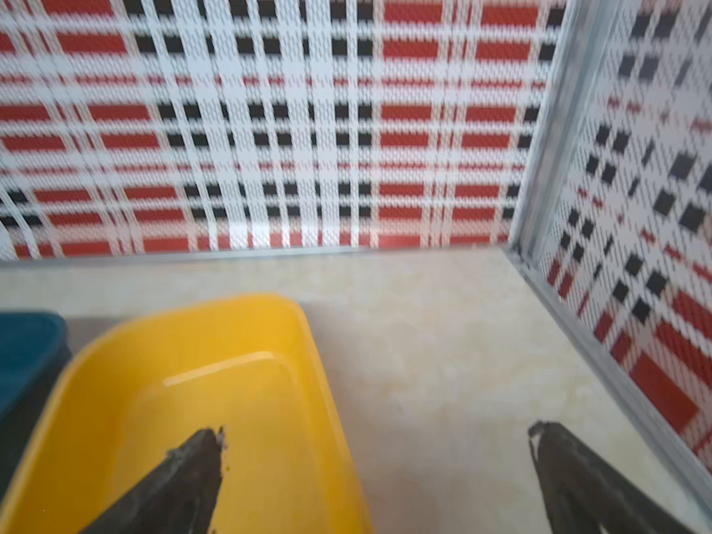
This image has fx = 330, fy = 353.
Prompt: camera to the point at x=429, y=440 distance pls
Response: Roughly 0.26 m from the viewpoint.

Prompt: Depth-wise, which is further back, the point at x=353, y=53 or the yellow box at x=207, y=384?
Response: The point at x=353, y=53 is more distant.

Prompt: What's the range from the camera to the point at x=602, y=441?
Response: Estimated at 0.26 m.

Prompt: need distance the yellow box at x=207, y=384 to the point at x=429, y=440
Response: Straight line: 0.20 m.

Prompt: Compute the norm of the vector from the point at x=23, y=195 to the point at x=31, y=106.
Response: Straight line: 0.13 m.

